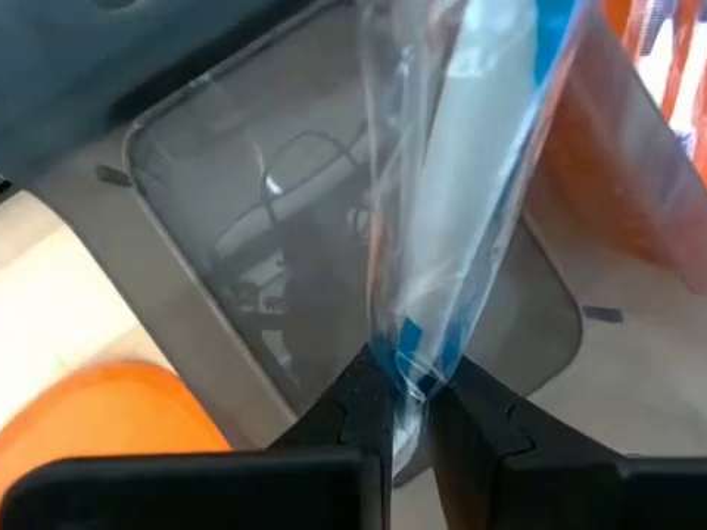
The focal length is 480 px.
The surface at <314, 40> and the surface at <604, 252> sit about 14 cm from each other.
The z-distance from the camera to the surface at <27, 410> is 18 cm.
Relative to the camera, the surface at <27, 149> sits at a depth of 12 cm.
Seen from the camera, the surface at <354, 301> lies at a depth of 19 cm.
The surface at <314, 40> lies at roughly 18 cm from the camera.
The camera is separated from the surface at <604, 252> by 18 cm.
